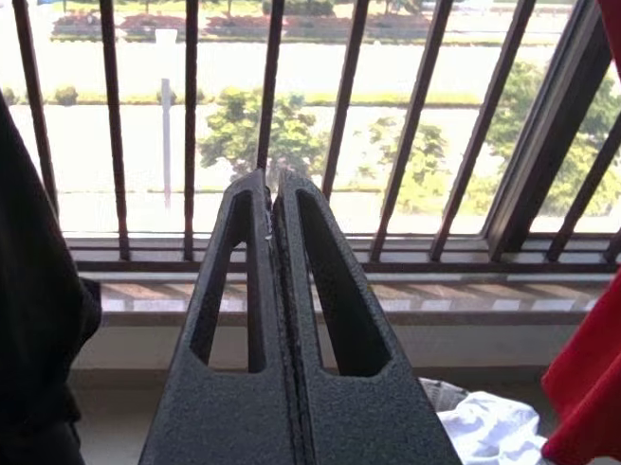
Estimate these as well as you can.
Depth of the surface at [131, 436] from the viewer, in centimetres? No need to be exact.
About 124 cm

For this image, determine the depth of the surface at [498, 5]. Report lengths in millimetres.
About 1031 mm

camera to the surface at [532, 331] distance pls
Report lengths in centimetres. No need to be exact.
About 144 cm

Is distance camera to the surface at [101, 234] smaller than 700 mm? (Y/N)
N

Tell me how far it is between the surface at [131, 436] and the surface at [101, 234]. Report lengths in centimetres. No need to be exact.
About 42 cm

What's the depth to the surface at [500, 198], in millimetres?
About 1349 mm

